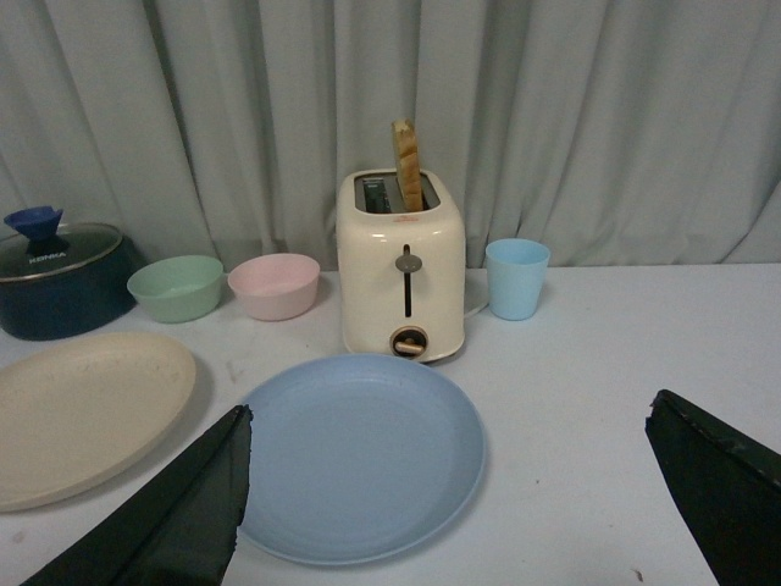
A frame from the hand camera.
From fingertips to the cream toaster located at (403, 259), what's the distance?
35.0 centimeters
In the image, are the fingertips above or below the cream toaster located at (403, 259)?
below
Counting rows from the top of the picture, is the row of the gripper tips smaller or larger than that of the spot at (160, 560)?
smaller
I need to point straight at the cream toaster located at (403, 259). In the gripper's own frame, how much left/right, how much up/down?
0.2 centimeters to the right, 12.2 centimeters down
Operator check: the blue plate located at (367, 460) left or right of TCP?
left
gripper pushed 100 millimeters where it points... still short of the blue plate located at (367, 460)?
yes
